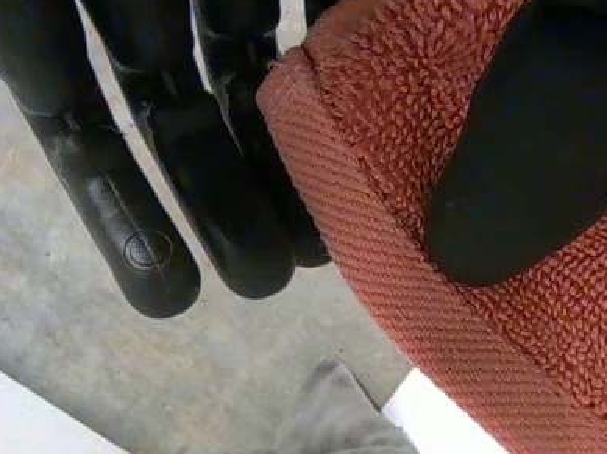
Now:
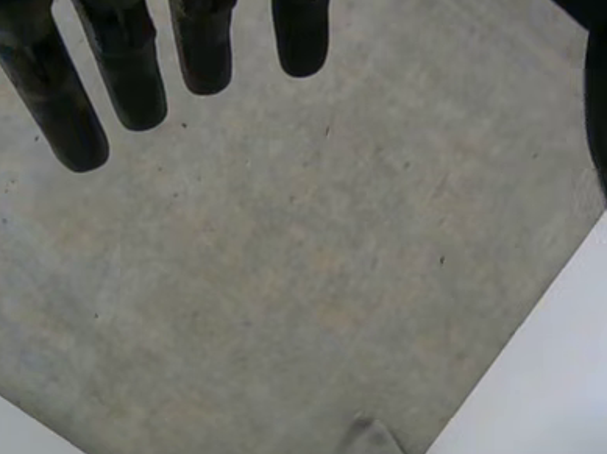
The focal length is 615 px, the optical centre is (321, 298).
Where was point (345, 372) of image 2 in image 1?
[309, 314]
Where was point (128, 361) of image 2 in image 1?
[83, 301]
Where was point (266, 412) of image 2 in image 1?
[227, 355]
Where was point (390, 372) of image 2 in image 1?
[356, 315]
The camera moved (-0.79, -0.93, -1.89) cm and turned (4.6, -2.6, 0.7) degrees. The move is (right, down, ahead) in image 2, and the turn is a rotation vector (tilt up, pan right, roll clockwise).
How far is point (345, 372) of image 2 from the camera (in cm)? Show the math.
Match in image 1: (309, 314)
Lens distortion: small
Corrected for the turn = (309, 314) rotated by (-4.6, 2.6, -0.7) degrees = (337, 364)
Shift in x = 337 - 345 = -8 px, too small to triangulate
Estimated depth ~ 60.4 cm
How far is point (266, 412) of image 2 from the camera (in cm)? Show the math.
Match in image 1: (227, 355)
Lens distortion: small
Corrected for the turn = (227, 355) rotated by (-4.6, 2.6, -0.7) degrees = (256, 406)
Shift in x = 256 - 266 = -10 px
Pixels from centre = 256 - 321 = -65 px
Depth = (focal length * move right - pixels from centre * move ahead) / shift = (615 * (-0.79) - (-65) * (-1.89)) / (-10) = (-485.85 - 122.85) / (-10) = -608.7 / (-10) = 60.9 cm
